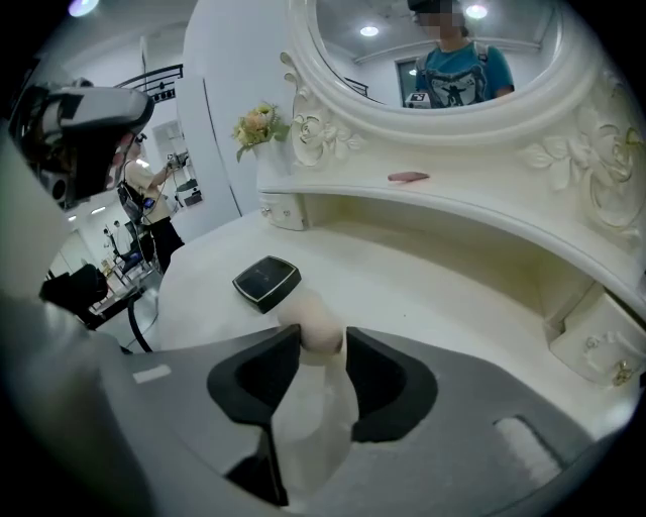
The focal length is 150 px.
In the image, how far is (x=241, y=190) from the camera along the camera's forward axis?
1134 millimetres

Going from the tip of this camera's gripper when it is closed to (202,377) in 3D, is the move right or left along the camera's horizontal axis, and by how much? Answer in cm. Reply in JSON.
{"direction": "left", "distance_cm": 4.0}

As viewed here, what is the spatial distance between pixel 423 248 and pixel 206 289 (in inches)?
13.02

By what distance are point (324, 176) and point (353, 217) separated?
0.337 ft

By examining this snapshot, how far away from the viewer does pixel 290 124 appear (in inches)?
14.61

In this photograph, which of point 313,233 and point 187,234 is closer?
point 313,233

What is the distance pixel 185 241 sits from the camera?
1.17 metres

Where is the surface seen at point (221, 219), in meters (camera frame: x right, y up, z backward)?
(-0.978, 0.340, -1.304)

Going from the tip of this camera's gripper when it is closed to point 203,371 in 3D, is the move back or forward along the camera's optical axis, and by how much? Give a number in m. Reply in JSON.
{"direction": "back", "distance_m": 0.064}

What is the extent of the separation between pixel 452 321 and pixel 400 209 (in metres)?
0.19

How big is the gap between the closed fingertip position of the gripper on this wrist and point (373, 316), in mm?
62

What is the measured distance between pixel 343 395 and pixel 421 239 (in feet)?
0.74

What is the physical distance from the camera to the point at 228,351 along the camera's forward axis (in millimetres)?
61

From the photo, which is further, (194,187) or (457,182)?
(194,187)

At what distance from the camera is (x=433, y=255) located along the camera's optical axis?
0.593ft

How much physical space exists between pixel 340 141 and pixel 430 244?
0.25 m

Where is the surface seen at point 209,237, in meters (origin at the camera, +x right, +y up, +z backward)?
(-0.325, 0.048, -0.379)

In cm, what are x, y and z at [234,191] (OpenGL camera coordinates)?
(-80.7, 58.2, -123.2)

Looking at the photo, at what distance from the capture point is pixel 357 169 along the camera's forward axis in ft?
0.88

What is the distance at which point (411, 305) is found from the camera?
13.4cm

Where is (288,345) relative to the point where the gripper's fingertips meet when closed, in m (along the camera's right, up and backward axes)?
(-0.015, -0.005, 0.019)

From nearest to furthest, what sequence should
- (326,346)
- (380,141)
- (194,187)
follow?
(326,346) → (380,141) → (194,187)

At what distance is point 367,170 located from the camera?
9.94 inches

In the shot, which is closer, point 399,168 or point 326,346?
point 326,346

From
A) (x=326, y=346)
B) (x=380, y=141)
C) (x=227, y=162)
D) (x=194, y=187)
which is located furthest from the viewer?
(x=194, y=187)

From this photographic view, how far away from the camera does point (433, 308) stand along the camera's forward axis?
12.5 cm

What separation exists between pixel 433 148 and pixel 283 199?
0.26 meters
